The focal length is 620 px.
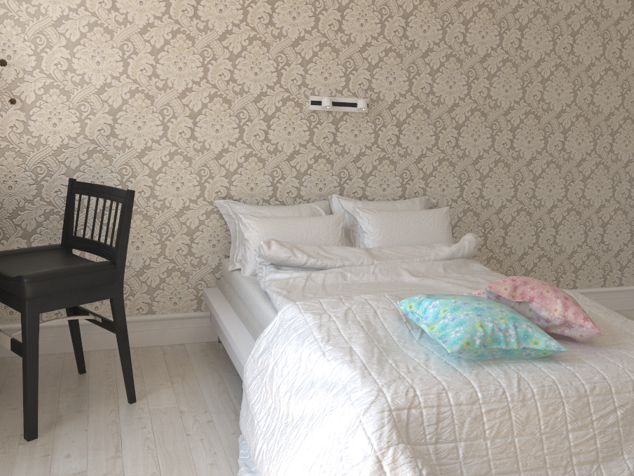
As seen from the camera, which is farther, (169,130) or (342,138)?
(342,138)

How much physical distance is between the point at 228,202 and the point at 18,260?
1029 millimetres

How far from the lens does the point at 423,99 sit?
335cm

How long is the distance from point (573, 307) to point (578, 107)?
2196 millimetres

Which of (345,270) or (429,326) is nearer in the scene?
(429,326)

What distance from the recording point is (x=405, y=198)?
11.3ft

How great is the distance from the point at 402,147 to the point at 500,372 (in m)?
1.87

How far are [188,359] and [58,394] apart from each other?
61 cm

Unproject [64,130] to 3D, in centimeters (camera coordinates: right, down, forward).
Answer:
(-115, -49, 277)

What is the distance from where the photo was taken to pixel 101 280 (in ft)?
7.46

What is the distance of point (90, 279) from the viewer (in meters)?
2.23

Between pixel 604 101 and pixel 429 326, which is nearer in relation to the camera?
pixel 429 326

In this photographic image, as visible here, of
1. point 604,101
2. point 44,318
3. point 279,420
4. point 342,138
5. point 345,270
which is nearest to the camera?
point 279,420

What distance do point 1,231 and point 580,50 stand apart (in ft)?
10.8

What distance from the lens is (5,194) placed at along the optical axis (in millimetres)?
2744

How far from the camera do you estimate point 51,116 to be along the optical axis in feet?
8.99

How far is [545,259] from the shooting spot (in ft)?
12.6

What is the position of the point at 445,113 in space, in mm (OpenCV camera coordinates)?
(716, -696, 3414)

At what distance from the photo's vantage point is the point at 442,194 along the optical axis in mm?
3508

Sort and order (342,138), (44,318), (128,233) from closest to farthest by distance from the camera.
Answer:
(128,233) → (44,318) → (342,138)

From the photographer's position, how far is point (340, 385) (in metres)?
1.66

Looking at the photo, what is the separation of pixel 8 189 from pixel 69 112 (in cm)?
44

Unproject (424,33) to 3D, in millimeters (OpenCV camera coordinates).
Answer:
(585, -1107, 3277)
